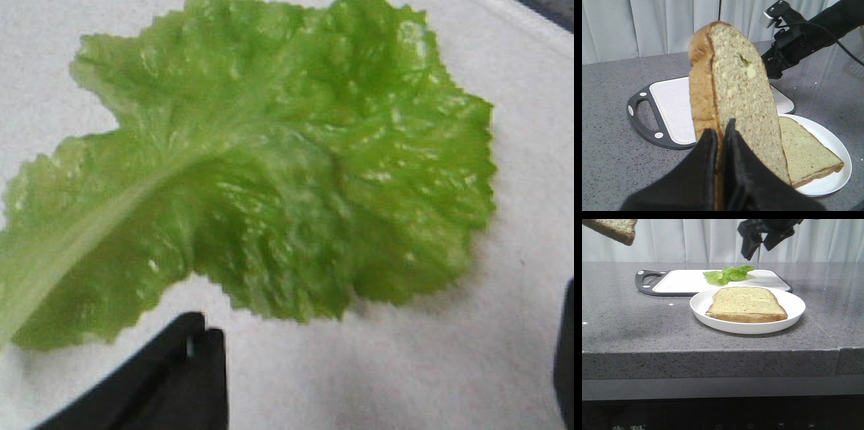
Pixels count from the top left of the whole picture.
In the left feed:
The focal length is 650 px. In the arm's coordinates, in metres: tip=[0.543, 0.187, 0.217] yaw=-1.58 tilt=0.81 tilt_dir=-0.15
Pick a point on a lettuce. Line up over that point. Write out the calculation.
Lettuce: pixel (260, 201)
Going straight down, the gripper lands at: (356, 402)
Error right in the picture ≈ -0.028 m
Error up in the picture ≈ 0.052 m
Picture right, in the arm's axes = (cos(yaw), sin(yaw)) = (cos(-1.58), sin(-1.58)) = (-0.009, -1.000)
Picture up, in the arm's axes = (-sin(yaw), cos(yaw)) = (1.000, -0.009)
Move = error right * picture right + error up * picture up = -0.028 * (-0.009, -1.000) + 0.052 * (1.000, -0.009) = (0.052, 0.028) m
New position = tip + move = (0.543, 0.187) + (0.052, 0.028) = (0.595, 0.215) m
Length of the move = sqrt(0.052^2 + 0.028^2) = 0.059 m
Lined up already (within 0.02 m)? 0.059 >= 0.02, so no
